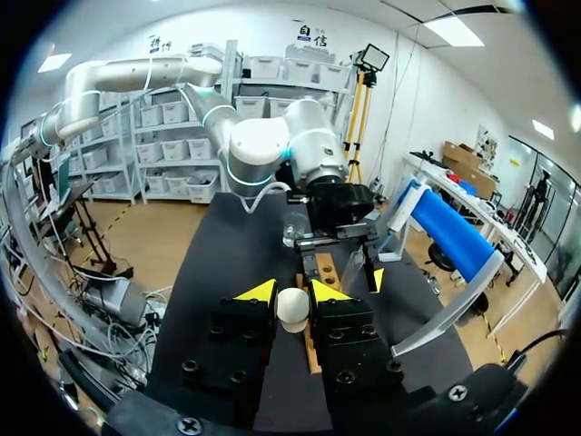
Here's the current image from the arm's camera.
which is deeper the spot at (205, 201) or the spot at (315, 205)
The spot at (205, 201) is the more distant one.

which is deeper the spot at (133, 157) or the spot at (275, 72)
The spot at (133, 157) is the more distant one.

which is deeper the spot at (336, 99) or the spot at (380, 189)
The spot at (380, 189) is the more distant one.

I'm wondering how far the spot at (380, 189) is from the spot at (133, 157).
I get 342 cm.

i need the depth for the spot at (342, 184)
Approximately 24 cm.

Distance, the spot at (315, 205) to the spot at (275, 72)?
Roughly 170 cm.

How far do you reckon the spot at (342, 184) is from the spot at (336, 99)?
Estimated: 215 cm.

